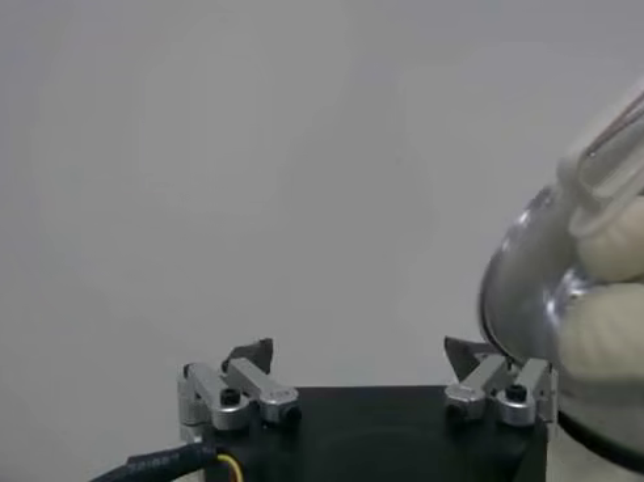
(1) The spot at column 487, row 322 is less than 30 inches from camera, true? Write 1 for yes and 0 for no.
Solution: 1
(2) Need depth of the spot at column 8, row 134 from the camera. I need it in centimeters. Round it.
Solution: 62 centimeters.
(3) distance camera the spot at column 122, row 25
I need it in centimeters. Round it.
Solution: 57 centimeters.
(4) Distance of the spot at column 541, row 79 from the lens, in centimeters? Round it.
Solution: 56 centimeters.
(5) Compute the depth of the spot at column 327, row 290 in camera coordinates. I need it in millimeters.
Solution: 632 millimeters.
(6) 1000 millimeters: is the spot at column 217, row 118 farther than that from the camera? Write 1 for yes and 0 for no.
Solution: 0
